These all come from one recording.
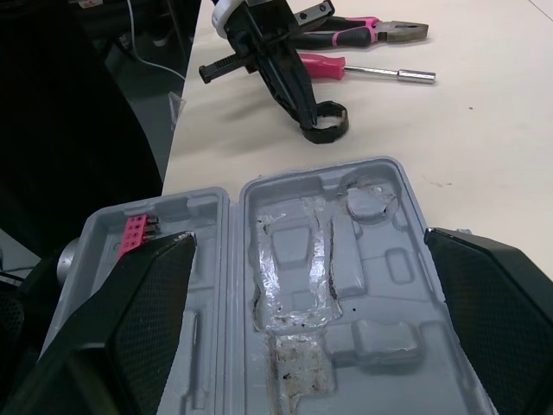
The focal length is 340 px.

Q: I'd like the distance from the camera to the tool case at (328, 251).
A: Roughly 22.7 cm from the viewpoint.
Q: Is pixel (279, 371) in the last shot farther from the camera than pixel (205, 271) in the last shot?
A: No
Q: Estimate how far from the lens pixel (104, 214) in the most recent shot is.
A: 30.0 cm from the camera.
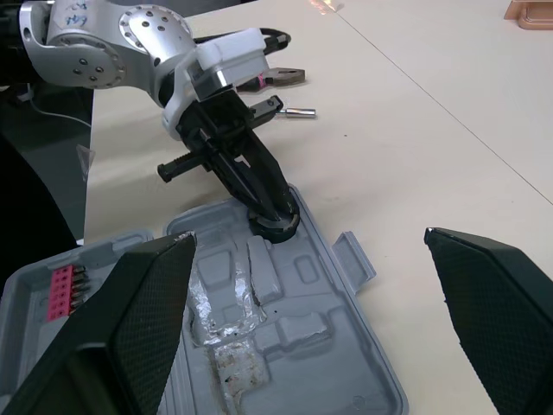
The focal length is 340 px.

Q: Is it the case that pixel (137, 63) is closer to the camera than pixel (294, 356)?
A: No
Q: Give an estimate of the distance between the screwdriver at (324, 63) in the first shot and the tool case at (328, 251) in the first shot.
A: Around 20.8 cm, point to point.
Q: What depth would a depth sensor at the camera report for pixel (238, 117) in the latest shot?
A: Maybe 25.4 cm.
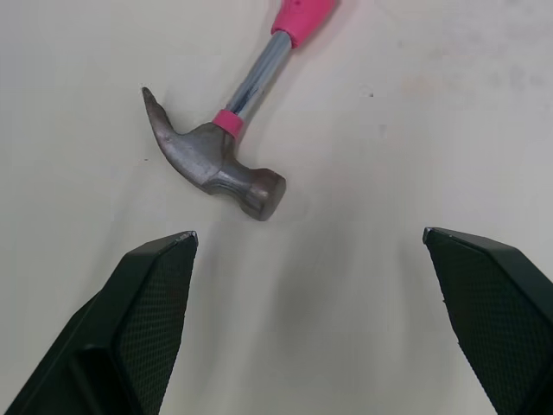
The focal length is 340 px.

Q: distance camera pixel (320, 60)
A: About 15.5 cm.
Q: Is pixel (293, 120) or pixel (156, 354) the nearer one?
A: It's pixel (156, 354).
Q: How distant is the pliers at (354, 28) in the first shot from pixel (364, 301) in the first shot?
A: I'd say 31.1 cm.
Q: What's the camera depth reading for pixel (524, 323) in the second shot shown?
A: 6.2 cm.
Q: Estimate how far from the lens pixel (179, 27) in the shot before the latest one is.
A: Roughly 27.3 cm from the viewpoint.
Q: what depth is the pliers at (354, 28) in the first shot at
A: I'd estimate 37.7 cm.
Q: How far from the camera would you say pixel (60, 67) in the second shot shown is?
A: Estimated at 26.3 cm.
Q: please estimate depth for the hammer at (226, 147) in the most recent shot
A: Around 13.6 cm.
